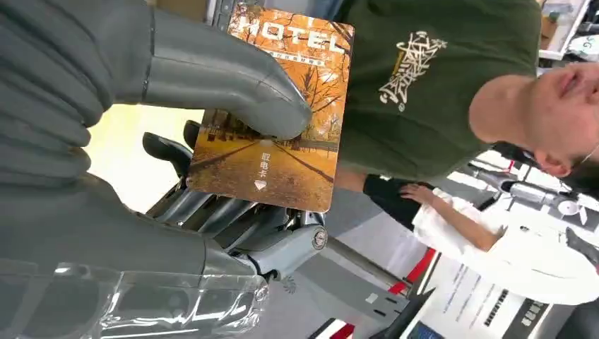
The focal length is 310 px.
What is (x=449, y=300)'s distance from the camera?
24.438ft

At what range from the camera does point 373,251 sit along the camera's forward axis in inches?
162.16

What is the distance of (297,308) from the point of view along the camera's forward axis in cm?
292.2

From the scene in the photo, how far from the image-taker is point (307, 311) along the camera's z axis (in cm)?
312.7

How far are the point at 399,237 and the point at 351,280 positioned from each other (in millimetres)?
3938

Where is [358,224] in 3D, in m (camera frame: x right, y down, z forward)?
(0.636, 0.571, 3.337)

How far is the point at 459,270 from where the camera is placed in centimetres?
720.1

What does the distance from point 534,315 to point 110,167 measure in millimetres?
8449

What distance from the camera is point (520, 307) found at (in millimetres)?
6498

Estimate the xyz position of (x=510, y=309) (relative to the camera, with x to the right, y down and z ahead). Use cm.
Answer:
(461.3, 302.6, 663.2)

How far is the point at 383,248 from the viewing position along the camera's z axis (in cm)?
446.6

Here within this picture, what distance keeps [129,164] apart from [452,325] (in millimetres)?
8996

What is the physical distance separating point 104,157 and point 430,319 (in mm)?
9149

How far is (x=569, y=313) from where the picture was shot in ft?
20.158

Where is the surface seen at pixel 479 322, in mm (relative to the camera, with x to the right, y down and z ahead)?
(4202, 3519, 7066)

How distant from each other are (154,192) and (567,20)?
10.338 ft

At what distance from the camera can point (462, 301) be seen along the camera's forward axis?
725.6 centimetres

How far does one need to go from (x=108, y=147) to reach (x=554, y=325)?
8.537 metres
